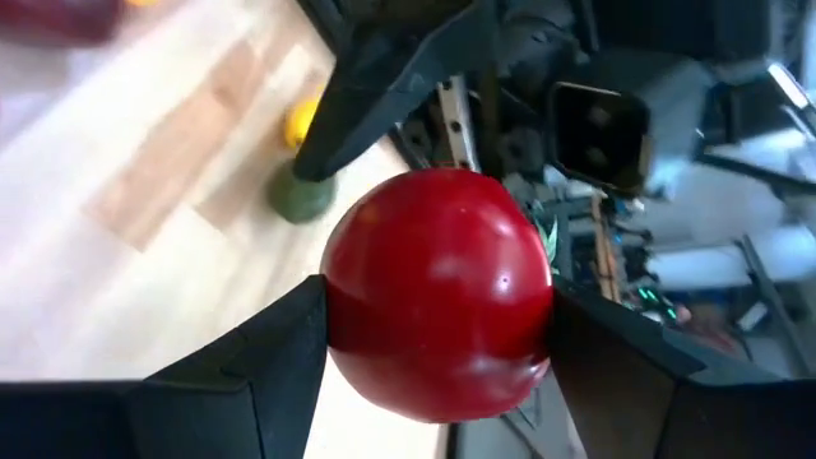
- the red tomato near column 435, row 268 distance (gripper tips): 21 mm
